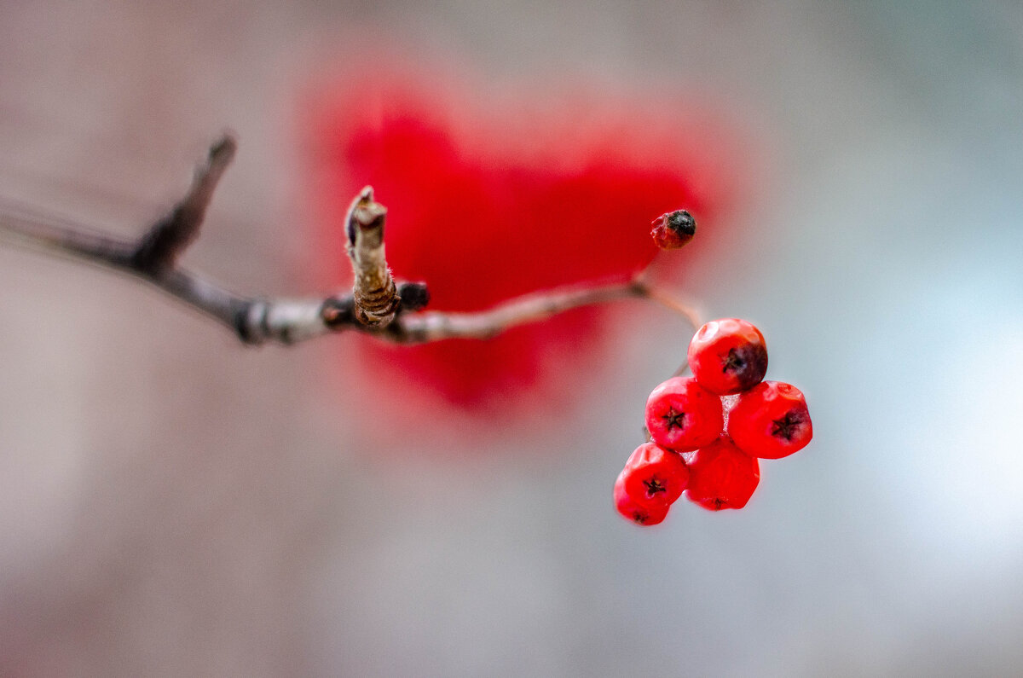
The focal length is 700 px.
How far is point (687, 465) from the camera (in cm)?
7.9
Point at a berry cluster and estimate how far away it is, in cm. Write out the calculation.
Location: (713, 428)
Opposite edges: (638, 523), (766, 348)
Apparent size = √((766 - 638)² + (523 - 348)²) = 217 px
Real size ≈ 2.2 cm
Distance from the camera = focal length · real size / apparent size = 700 · 2.2 / 217 = 7.1 cm
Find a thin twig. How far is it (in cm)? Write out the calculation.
Location: (370, 263)
Opposite edges: (362, 189), (378, 327)
Apparent size = √((378 - 362)² + (327 - 189)²) = 139 px
Real size ≈ 1.2 cm
Distance from the camera = focal length · real size / apparent size = 700 · 1.2 / 139 = 6.0 cm
